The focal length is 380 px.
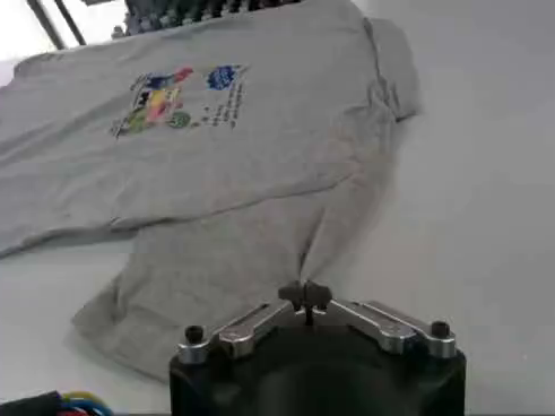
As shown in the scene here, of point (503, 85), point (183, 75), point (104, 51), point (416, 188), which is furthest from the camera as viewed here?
point (104, 51)

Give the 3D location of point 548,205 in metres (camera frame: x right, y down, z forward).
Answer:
(0.168, -0.002, 0.221)

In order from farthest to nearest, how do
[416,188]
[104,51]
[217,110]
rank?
[104,51], [217,110], [416,188]

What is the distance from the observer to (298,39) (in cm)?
44.6

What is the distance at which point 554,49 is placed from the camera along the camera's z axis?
330 mm

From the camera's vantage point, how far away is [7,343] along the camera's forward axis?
0.24m

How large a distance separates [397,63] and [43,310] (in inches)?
14.31

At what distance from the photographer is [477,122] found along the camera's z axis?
0.28m

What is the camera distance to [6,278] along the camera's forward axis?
281mm

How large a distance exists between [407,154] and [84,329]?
0.25 metres

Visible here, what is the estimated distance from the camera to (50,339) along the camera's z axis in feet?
0.77

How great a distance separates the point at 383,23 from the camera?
0.43 metres

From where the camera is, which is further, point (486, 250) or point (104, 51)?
point (104, 51)

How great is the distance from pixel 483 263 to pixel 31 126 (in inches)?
18.66

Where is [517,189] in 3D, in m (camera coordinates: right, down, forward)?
(0.156, -0.012, 0.234)

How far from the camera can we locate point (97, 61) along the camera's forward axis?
527mm

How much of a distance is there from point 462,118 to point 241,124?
0.19 m

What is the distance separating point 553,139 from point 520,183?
2.12 inches

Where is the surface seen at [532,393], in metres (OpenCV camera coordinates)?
(0.117, 0.085, 0.163)

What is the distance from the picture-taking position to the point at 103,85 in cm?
47.7

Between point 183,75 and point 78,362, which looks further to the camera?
point 183,75

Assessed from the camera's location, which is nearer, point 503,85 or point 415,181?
point 415,181

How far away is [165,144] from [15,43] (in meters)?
2.53
